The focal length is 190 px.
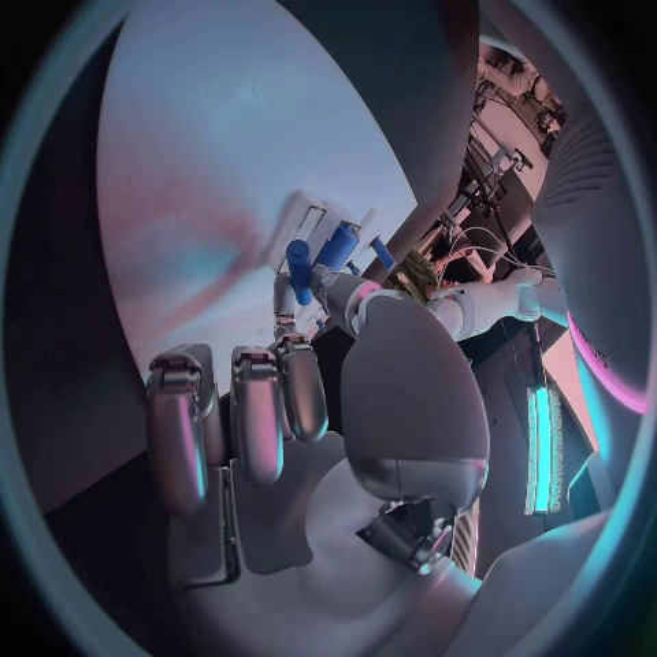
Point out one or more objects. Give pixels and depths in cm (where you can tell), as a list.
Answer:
- block (338, 247): 15.3 cm
- peg (299, 262)

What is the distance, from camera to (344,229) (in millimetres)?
146

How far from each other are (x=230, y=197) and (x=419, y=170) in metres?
0.246

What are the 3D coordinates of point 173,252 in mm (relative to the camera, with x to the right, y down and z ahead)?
(-80, -32, 75)

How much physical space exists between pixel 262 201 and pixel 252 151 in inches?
1.13

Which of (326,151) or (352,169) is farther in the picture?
(352,169)

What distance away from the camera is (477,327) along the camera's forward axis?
35.5 cm

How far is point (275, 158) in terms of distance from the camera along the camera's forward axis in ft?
0.271

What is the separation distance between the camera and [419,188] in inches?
9.55

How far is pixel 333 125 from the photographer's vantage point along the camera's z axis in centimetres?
8.7

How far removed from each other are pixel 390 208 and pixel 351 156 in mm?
139

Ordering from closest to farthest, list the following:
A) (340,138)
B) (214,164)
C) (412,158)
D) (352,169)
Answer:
(214,164) → (340,138) → (352,169) → (412,158)

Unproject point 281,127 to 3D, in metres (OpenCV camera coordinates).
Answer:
(-0.021, -0.080, 0.071)

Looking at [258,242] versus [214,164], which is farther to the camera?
[258,242]

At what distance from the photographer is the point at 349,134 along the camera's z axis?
0.099 meters

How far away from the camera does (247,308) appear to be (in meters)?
0.169

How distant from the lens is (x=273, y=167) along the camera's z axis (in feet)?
0.282
